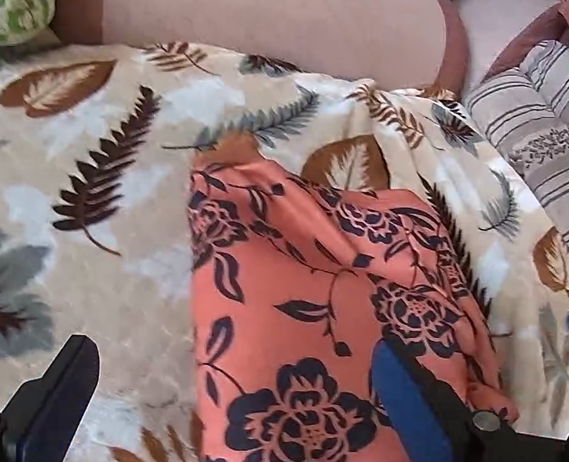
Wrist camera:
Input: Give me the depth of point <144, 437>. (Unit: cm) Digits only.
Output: 20.7
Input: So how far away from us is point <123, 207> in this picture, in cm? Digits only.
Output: 32.2
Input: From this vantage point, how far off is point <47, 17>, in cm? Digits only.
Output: 40.0
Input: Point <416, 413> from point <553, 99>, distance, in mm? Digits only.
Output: 847
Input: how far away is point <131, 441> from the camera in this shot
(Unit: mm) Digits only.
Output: 202
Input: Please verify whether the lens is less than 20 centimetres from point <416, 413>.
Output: yes
